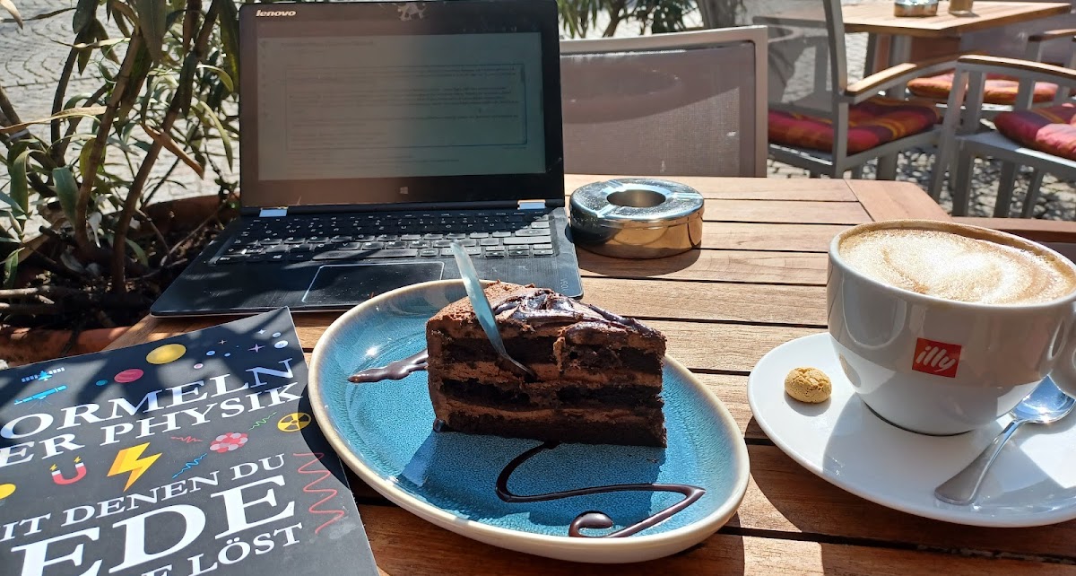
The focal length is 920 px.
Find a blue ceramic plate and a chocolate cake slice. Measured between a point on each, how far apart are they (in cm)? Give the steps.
Blue ceramic plate: pixel (477, 461), depth ≈ 50.0 cm
Chocolate cake slice: pixel (561, 362), depth ≈ 52.1 cm
Offset in the image plane ≈ 7.0 cm
Depth offset = 52.1 - 50.0 = 2.1 cm
Total distance = sqrt(offset in the image plane^2 + depth offset^2) = sqrt(7.0^2 + 2.1^2) = 7.3 cm
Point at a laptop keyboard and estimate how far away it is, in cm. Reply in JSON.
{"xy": [392, 236], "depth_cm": 78.4}
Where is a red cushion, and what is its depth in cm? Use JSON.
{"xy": [860, 125], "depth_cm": 174.1}
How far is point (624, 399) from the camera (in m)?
0.513
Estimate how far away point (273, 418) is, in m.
0.520
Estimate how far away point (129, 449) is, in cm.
49.4
